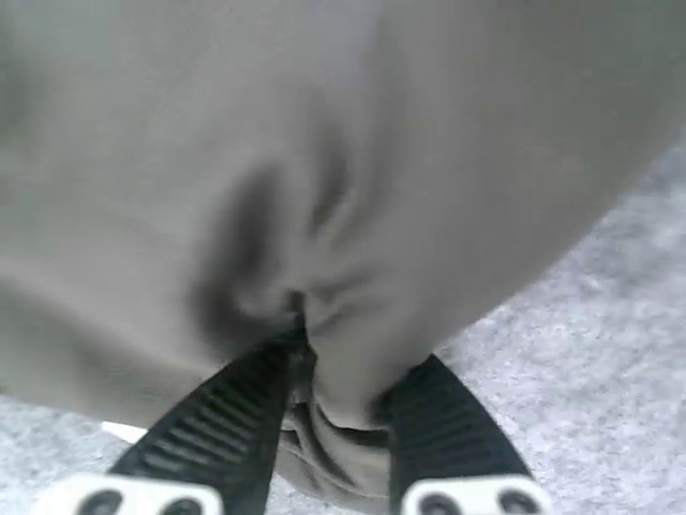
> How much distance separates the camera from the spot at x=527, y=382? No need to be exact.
130 mm
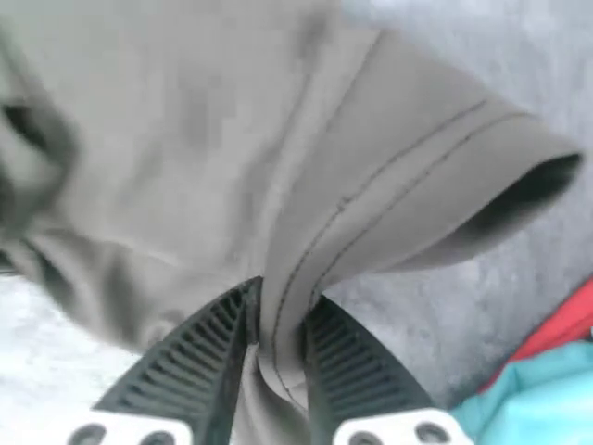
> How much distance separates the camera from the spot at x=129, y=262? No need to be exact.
173 mm
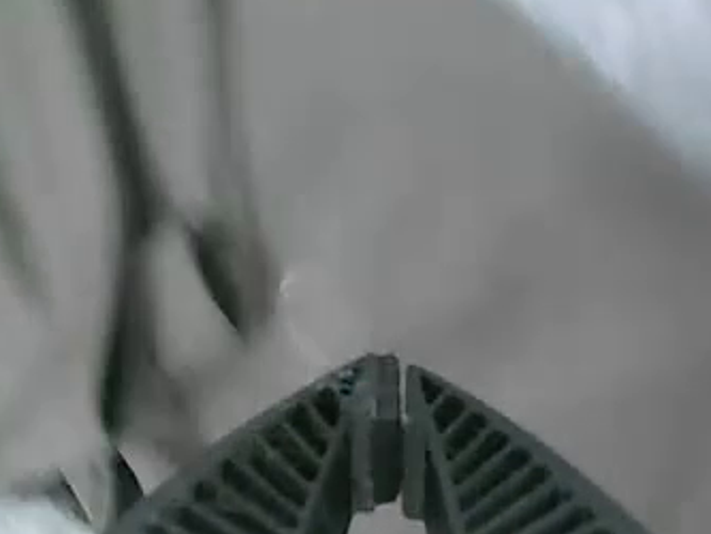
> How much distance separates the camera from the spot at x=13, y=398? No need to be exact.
219 mm
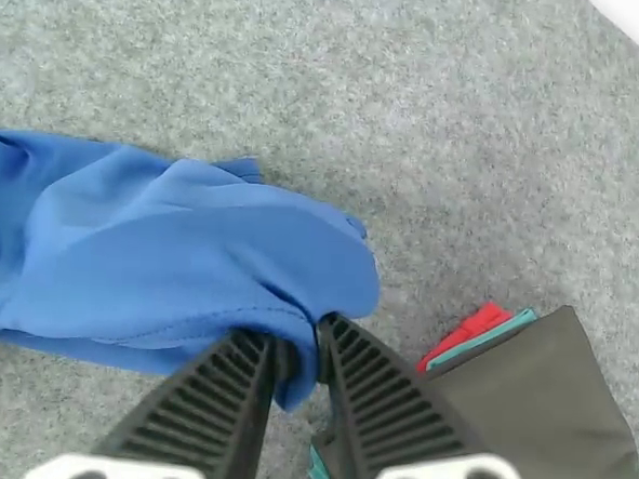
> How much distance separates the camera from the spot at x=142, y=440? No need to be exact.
83 mm
